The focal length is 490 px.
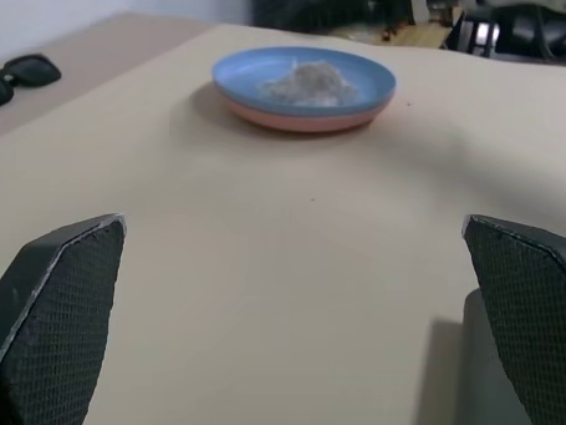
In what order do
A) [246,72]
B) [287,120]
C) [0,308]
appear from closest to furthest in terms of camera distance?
[0,308] → [287,120] → [246,72]

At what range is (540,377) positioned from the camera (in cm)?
8.0

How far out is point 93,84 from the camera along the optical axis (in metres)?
0.565

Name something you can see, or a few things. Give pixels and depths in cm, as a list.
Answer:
- salmon pink plate (304, 121): 44.0 cm
- light blue plate (249, 74): 56.4 cm

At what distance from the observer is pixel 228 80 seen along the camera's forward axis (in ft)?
1.747

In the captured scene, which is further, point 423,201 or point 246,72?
point 246,72

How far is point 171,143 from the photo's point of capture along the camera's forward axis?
0.443 meters

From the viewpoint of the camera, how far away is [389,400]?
239 mm

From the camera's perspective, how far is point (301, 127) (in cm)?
44.7

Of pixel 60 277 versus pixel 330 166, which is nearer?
pixel 60 277

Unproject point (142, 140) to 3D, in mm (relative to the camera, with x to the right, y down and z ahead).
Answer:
(-132, -68, 449)

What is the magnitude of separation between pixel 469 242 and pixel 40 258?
83 mm

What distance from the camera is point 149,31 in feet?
2.461

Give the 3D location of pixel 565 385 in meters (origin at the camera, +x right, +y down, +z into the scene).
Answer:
(0.040, 0.025, 0.074)

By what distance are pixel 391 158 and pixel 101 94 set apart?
33.2cm

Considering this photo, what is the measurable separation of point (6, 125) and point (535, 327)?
0.519 metres

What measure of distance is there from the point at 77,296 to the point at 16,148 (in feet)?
1.385

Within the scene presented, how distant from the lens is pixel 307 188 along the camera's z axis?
0.385m
